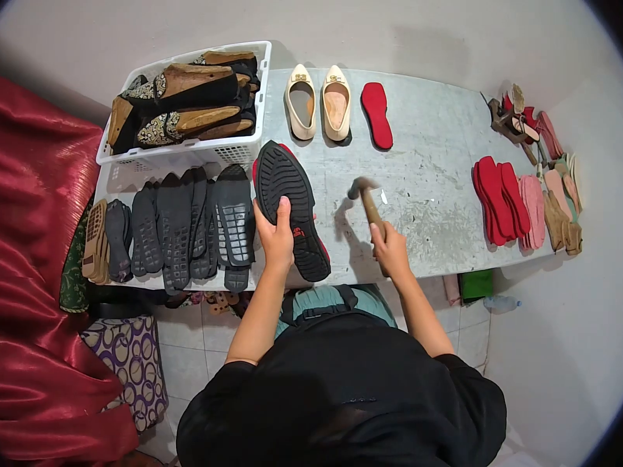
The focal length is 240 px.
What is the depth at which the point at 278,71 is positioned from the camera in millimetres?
641

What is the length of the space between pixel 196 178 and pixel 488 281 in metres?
1.763

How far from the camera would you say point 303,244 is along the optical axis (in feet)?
1.295

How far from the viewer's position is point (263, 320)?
361 mm

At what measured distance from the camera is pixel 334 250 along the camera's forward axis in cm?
56.3

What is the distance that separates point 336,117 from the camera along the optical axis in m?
0.600

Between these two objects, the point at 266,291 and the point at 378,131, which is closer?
the point at 266,291

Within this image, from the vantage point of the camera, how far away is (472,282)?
1267 millimetres

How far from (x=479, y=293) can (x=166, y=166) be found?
1.791 meters

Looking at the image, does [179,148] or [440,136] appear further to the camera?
[440,136]

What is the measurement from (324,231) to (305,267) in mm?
174

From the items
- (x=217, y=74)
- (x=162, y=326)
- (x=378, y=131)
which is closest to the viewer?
(x=217, y=74)

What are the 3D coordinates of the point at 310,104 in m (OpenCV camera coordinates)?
(0.001, -0.361, 0.605)

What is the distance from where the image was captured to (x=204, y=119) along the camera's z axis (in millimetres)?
385

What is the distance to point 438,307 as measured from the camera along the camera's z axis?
1.319 metres

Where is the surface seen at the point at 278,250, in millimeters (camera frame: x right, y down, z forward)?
(-51, 26, 367)

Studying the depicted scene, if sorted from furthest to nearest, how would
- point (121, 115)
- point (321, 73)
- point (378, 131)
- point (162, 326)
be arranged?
1. point (162, 326)
2. point (321, 73)
3. point (378, 131)
4. point (121, 115)

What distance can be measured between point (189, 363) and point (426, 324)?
1.400 m

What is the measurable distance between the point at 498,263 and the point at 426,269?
0.280 meters

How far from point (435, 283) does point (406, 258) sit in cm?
105.1

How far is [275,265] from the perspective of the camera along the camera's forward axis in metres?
0.369

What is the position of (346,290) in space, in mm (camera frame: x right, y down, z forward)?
(67, 110, 448)
